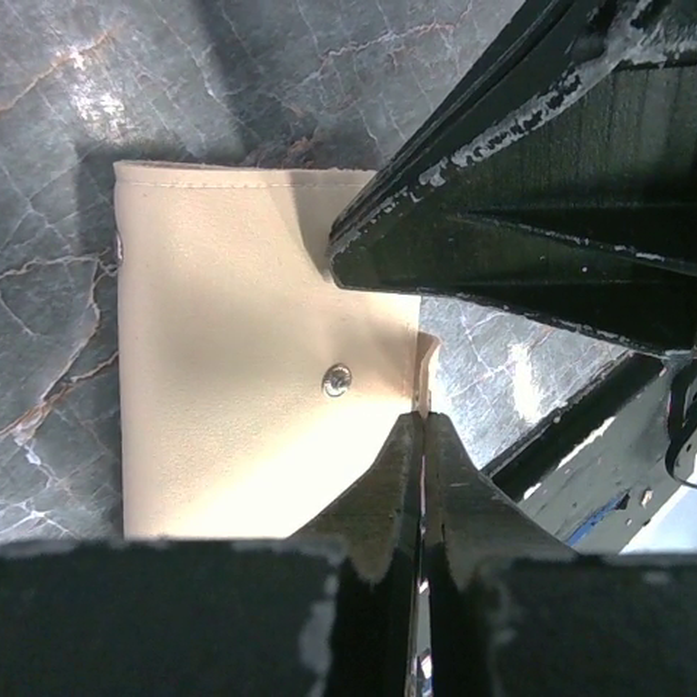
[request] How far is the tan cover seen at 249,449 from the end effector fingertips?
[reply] 42 mm
